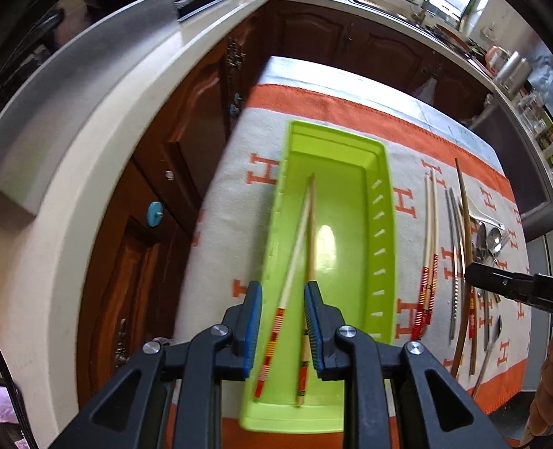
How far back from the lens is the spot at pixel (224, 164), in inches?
The depth is 10.0 in.
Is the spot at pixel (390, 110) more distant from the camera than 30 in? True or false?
false
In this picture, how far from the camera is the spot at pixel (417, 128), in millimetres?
Depth: 331 mm.
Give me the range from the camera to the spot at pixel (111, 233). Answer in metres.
0.196 m from the camera.
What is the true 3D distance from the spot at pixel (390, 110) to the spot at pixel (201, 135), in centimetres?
I get 37.4 cm.
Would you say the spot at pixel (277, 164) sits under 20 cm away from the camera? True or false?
false
